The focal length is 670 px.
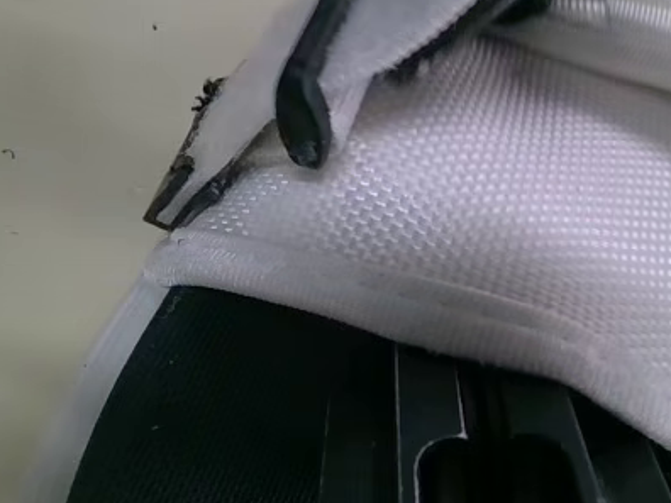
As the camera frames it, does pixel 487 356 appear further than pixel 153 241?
No

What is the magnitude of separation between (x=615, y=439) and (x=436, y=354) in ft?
0.067

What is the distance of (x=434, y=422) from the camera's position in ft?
0.208

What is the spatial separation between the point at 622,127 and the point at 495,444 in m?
0.045

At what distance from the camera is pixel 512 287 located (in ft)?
0.224

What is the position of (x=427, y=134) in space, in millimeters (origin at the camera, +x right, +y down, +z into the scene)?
(10, -13, 73)

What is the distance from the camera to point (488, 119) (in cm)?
7.6

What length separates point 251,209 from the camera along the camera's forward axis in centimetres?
7.6

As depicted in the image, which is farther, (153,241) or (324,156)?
(153,241)

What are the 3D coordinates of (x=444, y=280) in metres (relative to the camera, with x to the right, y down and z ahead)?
(0.011, 0.003, 0.068)

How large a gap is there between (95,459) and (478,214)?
57 mm

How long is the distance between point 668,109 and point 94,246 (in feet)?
0.277

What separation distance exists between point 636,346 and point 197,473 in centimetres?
5.6

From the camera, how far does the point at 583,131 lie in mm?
80

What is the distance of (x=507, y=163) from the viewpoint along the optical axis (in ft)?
0.241

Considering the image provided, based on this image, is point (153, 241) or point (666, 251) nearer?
point (666, 251)

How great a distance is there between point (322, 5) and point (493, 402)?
0.043 meters

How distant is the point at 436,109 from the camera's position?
0.075 m

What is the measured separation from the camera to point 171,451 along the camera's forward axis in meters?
0.087

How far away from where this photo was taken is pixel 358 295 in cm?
7.1

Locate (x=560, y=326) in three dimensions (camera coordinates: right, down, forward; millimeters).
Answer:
(24, 8, 68)
